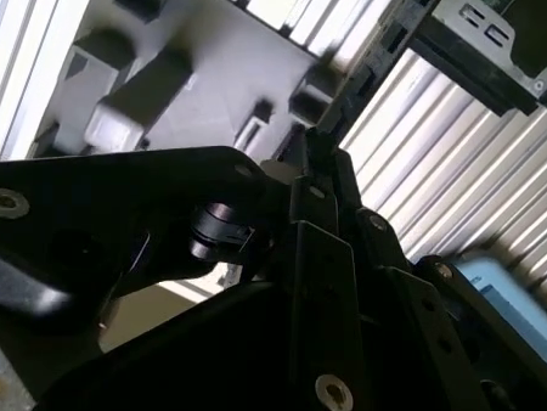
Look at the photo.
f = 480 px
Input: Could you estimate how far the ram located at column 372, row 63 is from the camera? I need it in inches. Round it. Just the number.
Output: 6
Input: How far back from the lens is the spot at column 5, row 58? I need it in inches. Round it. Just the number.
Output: 16
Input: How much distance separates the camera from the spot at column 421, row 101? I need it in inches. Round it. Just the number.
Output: 16
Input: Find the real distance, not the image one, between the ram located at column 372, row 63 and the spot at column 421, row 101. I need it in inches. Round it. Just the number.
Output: 10
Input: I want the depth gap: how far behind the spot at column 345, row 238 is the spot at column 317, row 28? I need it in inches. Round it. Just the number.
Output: 10
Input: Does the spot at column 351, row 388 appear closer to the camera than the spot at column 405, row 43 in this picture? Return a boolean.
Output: True
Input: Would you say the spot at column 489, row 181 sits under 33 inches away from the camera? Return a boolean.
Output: True
